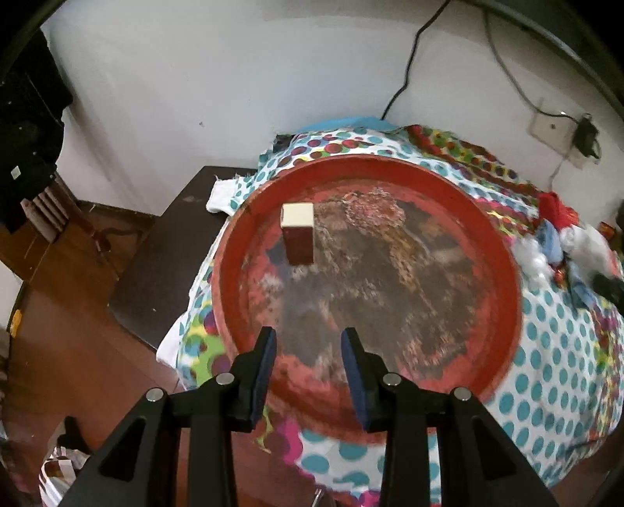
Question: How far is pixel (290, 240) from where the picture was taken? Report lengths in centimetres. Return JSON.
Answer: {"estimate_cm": 21.7}

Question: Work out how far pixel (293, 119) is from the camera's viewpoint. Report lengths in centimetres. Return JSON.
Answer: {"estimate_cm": 43.3}

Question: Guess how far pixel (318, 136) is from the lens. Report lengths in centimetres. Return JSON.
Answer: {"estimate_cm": 35.4}

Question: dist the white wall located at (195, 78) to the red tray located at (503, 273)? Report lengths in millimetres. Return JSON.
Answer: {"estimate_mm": 685}

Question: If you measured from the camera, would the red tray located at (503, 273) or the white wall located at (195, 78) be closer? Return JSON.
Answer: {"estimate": "red tray"}

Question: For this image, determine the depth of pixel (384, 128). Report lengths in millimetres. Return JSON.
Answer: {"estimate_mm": 348}

